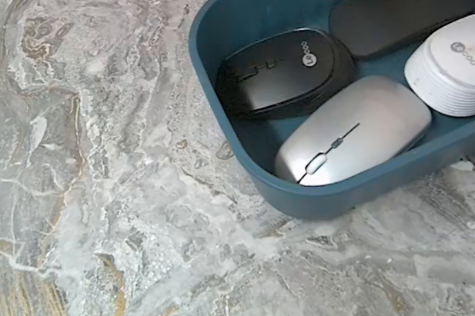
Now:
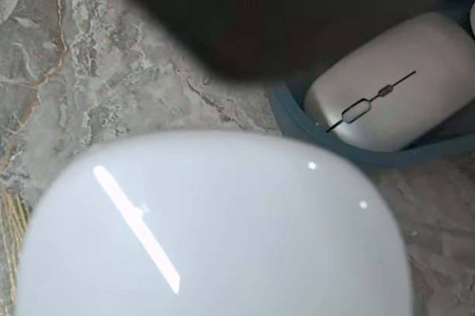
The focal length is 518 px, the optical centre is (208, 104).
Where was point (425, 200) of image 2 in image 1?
[394, 230]
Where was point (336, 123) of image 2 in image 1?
[301, 176]
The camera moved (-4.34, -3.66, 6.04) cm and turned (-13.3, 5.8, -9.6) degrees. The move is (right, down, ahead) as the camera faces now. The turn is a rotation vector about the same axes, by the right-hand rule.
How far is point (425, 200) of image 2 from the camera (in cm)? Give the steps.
In image 1: (394, 230)
Lens distortion: small, but non-square pixels can throw off triangulation
Depth ~ 28.2 cm
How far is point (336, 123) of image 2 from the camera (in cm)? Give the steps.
In image 1: (301, 176)
Lens distortion: small, but non-square pixels can throw off triangulation
Depth ~ 27.5 cm
